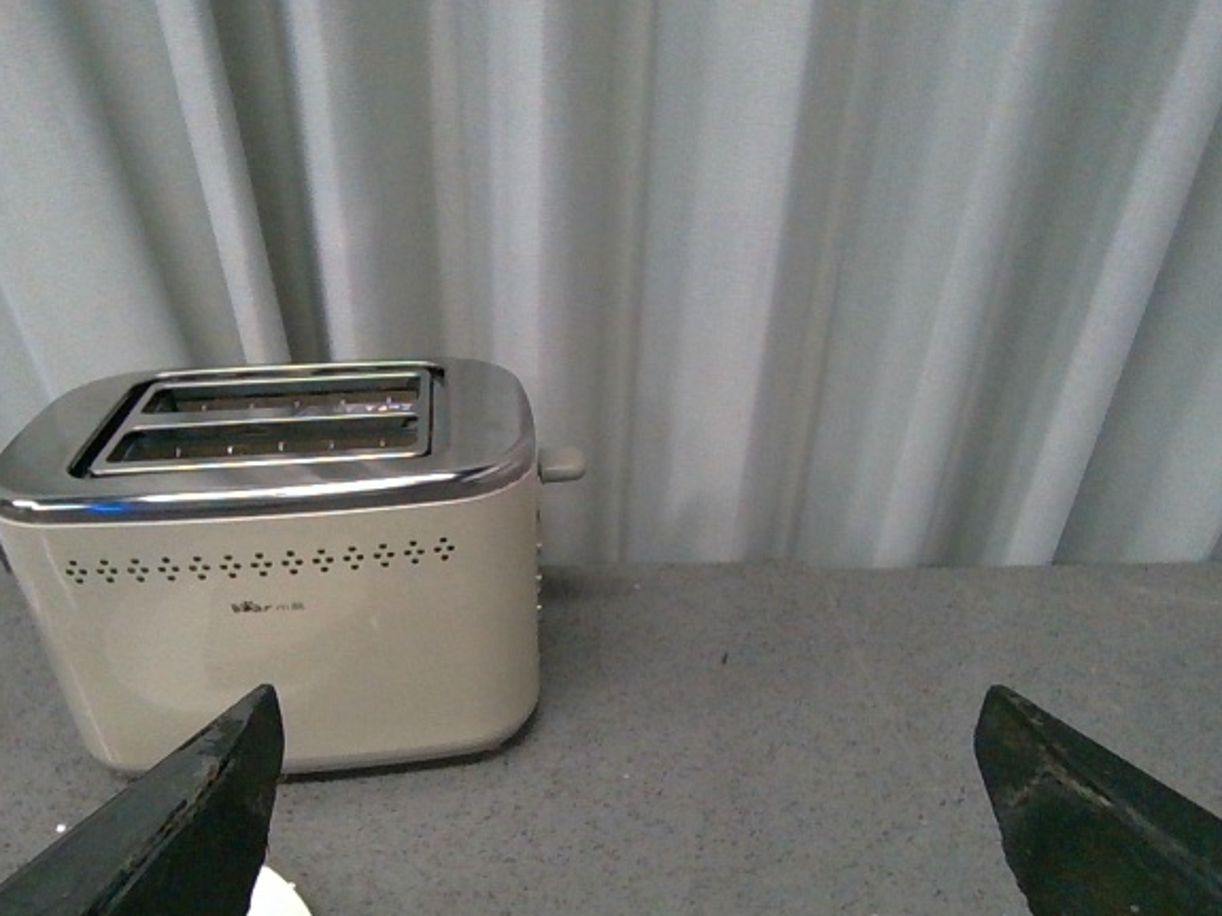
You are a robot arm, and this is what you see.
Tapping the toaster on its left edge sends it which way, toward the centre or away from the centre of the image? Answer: toward the centre
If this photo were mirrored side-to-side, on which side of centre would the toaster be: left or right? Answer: right
